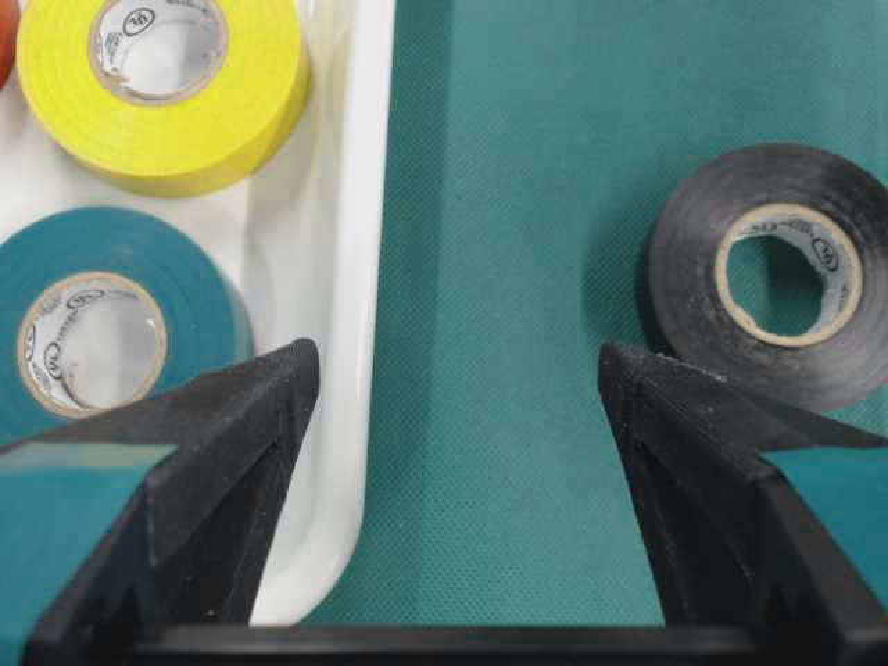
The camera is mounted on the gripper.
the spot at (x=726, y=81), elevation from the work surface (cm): 0.0
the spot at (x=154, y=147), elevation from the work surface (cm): 1.7
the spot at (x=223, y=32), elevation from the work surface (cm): 1.8
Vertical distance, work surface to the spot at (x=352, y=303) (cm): 3.9
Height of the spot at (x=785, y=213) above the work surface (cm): 1.8
